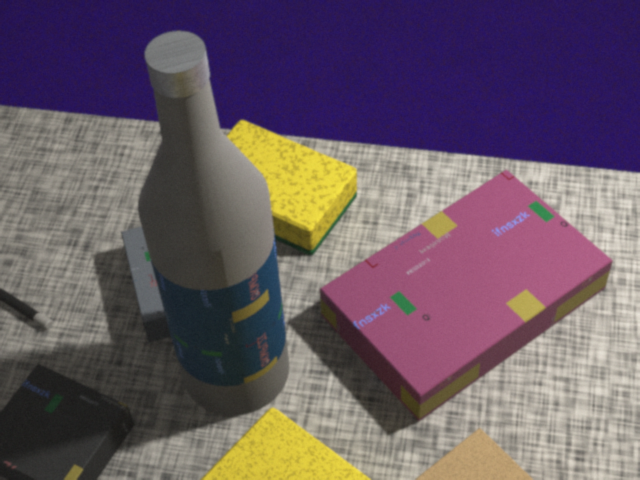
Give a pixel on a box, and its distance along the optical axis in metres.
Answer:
(463, 292), 0.782 metres

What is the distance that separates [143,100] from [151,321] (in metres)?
1.542

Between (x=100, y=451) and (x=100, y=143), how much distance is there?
0.297 metres

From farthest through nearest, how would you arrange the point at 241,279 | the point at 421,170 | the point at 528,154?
the point at 528,154
the point at 421,170
the point at 241,279

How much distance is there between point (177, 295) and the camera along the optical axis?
665mm

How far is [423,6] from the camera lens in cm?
241.5

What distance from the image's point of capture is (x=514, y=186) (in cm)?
83.9

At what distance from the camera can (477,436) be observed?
68.6 cm

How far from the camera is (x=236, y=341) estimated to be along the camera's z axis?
0.699m

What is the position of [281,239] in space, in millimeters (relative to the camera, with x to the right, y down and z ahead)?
(-29, 0, 856)

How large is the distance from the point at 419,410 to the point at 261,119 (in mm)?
1533

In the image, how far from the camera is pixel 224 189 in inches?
24.03

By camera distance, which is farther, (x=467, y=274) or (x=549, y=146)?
(x=549, y=146)

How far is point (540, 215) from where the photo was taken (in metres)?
0.821

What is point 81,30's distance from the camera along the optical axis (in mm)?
2412

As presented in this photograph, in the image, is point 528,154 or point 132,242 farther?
point 528,154

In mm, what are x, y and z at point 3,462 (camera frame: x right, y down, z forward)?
(-204, 143, 725)

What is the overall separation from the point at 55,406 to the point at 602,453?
14.33 inches
